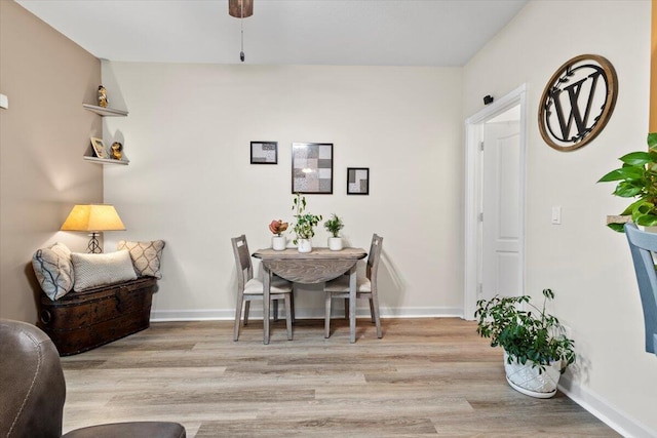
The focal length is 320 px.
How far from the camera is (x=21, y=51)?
7.82 ft

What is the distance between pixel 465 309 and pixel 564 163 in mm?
1808

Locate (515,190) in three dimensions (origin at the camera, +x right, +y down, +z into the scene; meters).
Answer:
(1.74, -0.27, 2.99)

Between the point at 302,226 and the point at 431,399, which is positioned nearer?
the point at 431,399

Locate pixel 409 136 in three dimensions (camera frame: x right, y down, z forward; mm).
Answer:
(840, -856, 3348)

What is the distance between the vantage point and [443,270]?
3.38 metres

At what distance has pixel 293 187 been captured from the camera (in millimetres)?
3307

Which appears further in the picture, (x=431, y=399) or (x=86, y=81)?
(x=86, y=81)

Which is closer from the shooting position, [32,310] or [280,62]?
[32,310]

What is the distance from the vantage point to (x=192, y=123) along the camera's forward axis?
10.7 ft

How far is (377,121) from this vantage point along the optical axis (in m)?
3.33

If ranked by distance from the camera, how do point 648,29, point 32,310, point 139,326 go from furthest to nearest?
point 139,326 → point 32,310 → point 648,29

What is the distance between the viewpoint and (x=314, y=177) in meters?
3.31

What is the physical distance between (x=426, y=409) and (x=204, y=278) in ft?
7.88

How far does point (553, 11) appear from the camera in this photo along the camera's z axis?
2.04 metres

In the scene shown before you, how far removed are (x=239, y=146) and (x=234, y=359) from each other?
2.01m

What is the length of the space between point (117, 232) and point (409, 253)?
298cm

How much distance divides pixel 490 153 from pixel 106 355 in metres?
3.72

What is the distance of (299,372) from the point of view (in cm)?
218

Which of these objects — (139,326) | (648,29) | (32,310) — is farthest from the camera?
(139,326)

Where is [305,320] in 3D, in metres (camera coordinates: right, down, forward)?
(-0.23, 1.03, 3.24)

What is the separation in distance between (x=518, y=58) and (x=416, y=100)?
107 cm

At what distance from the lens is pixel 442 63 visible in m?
3.24
